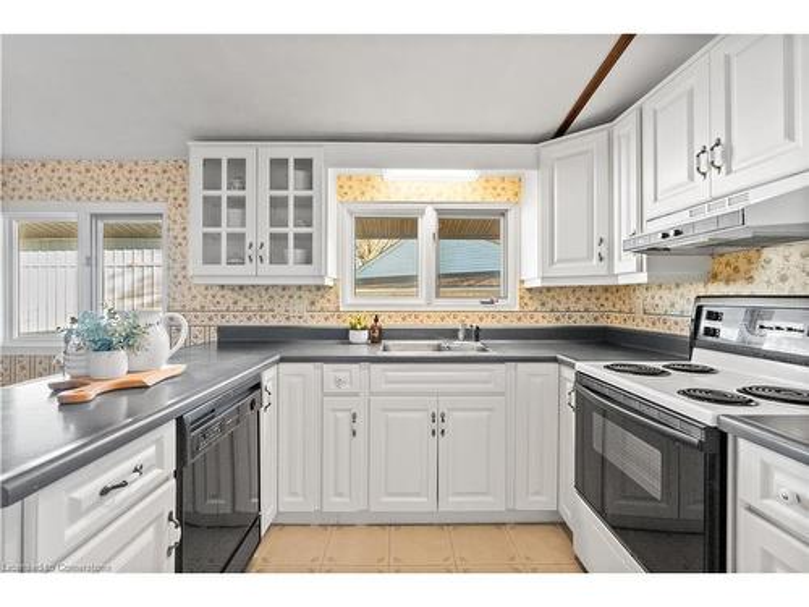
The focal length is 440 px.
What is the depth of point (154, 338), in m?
1.563
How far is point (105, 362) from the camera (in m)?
1.386
